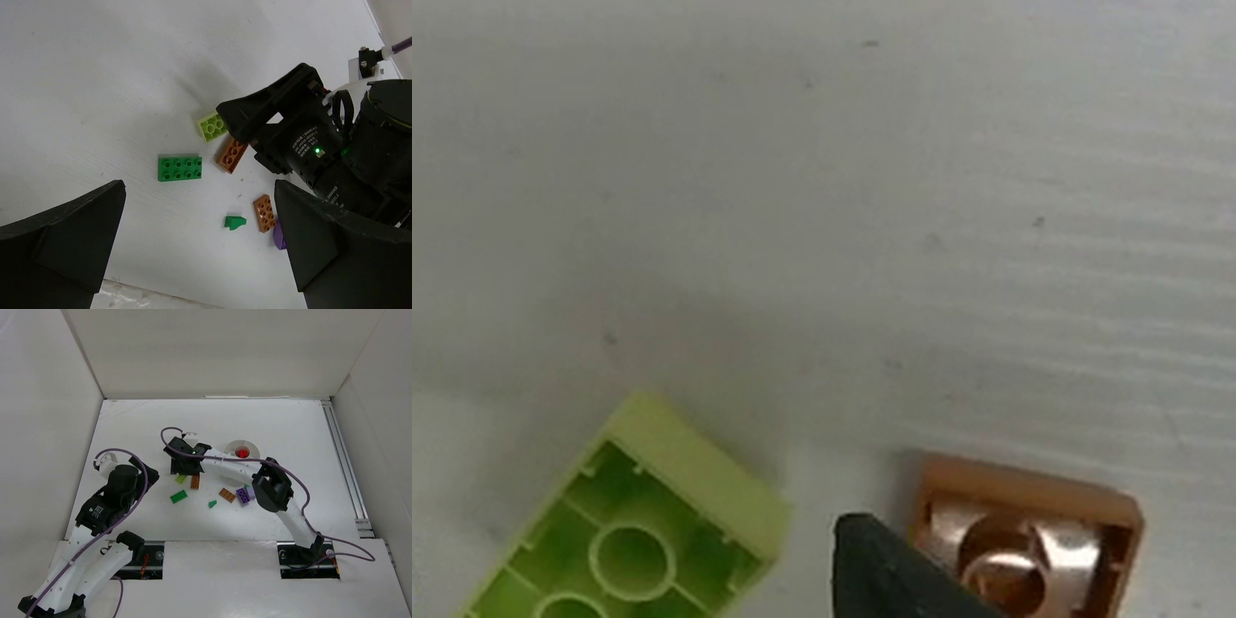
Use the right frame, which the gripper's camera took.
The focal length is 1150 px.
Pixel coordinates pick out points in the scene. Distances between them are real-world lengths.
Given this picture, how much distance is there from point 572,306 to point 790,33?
0.053m

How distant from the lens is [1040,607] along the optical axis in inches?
6.79

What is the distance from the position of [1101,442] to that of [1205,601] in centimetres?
3.0

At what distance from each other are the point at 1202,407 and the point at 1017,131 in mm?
48

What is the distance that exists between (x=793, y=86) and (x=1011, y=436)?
6.1 centimetres

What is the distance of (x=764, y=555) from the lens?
16.3cm

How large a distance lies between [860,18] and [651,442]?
0.218 ft

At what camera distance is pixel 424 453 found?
0.616 ft

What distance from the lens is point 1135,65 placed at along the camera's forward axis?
164mm

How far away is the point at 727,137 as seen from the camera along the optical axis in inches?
6.71

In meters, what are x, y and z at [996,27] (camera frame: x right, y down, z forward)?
(0.023, -0.038, 0.164)

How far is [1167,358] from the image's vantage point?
6.81 inches

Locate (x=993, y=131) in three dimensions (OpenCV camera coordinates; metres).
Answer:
(0.023, -0.024, 0.167)

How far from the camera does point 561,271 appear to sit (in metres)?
0.178

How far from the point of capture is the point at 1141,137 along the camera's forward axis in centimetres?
16.6

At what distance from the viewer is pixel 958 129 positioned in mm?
168

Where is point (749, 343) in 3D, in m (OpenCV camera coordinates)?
(-0.012, 0.005, 0.178)
